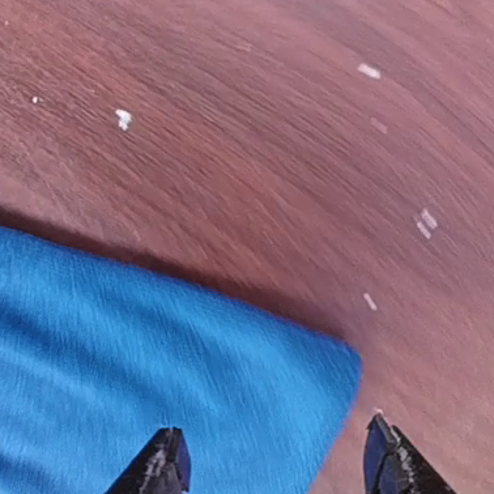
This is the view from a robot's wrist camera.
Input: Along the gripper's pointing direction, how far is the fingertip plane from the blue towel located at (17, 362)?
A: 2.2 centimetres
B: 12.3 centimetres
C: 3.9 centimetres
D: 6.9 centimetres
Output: C
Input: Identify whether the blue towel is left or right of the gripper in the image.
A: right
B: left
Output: B
